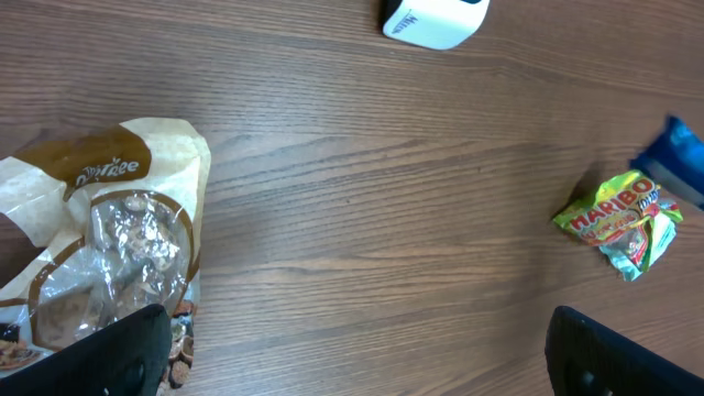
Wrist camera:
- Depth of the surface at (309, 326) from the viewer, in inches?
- 13.9 in
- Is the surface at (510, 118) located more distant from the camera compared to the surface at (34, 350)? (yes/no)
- yes
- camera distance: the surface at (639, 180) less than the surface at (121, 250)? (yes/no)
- no
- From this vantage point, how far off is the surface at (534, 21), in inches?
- 17.6 in
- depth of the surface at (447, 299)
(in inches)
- 16.5 in
